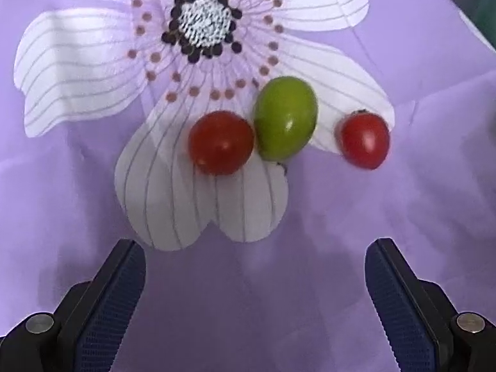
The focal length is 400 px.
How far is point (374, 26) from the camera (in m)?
0.252
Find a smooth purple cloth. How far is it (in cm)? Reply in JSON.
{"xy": [6, 35], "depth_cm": 19.6}
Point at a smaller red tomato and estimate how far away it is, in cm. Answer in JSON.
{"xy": [363, 133], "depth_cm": 20.0}
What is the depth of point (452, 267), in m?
0.182
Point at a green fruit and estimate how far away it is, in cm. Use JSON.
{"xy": [288, 104], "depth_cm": 19.1}
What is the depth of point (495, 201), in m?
0.203
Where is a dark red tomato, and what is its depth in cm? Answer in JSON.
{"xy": [220, 142], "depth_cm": 18.1}
